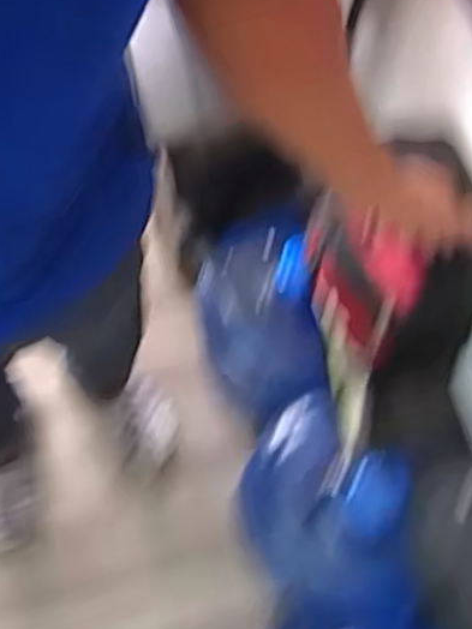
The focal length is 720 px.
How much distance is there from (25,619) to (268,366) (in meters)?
0.62

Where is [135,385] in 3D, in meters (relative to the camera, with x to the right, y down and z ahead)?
(-0.173, 0.116, 1.218)

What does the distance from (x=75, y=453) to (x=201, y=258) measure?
0.49m

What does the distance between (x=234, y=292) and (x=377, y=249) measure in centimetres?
29.0

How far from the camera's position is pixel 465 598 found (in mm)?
847

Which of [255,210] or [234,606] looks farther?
[234,606]

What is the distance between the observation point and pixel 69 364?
1222mm

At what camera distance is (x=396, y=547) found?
88.1 centimetres

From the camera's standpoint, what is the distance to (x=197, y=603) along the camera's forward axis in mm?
1229

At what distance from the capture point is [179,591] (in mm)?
1237

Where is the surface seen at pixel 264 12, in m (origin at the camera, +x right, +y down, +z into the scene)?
(0.018, -0.184, 0.419)

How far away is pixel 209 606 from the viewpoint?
4.013 feet

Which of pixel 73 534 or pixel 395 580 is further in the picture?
pixel 73 534

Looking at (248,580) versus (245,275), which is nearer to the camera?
(245,275)

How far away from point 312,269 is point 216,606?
2.155ft

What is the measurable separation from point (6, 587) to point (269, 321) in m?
0.68

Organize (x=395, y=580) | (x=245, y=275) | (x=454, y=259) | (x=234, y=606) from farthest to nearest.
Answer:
(x=234, y=606) > (x=245, y=275) > (x=395, y=580) > (x=454, y=259)

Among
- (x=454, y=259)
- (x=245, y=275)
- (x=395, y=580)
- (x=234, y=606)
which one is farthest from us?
(x=234, y=606)

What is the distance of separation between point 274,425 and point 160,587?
44.1cm

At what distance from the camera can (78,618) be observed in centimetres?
123.2

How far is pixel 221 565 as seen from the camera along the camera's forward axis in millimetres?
1233

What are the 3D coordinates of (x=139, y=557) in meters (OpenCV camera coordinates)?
(-0.166, 0.401, 1.255)

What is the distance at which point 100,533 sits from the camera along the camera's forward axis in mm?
1266
